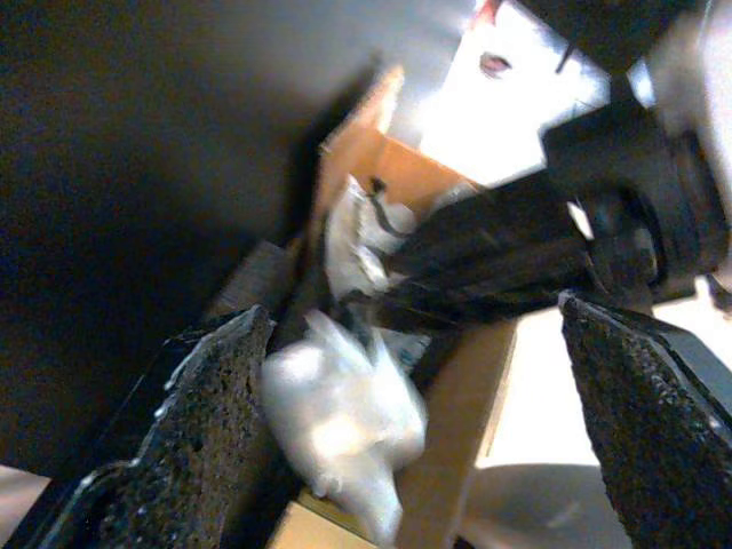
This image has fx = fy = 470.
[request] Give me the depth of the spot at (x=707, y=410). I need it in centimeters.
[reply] Roughly 6.3 cm
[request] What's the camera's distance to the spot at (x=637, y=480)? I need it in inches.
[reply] Roughly 3.0 in
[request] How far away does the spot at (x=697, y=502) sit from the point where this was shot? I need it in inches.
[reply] Roughly 2.4 in
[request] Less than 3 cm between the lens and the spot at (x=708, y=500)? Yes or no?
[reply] No
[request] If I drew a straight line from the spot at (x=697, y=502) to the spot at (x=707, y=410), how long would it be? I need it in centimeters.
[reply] Roughly 1.2 cm
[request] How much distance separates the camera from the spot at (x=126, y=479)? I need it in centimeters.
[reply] Roughly 5.7 cm
